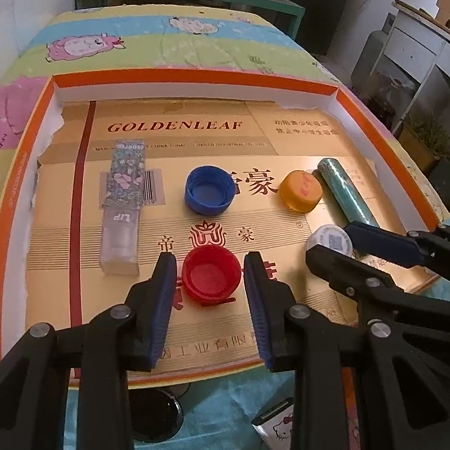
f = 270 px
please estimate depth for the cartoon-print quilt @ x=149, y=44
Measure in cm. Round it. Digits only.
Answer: 34
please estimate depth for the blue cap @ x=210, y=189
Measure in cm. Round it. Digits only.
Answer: 17
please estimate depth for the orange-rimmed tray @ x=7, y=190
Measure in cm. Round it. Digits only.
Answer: 12
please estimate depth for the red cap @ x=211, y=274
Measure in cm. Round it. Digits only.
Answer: 14
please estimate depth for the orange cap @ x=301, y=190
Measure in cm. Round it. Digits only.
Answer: 18
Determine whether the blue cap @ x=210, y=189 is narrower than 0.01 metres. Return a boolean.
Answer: False
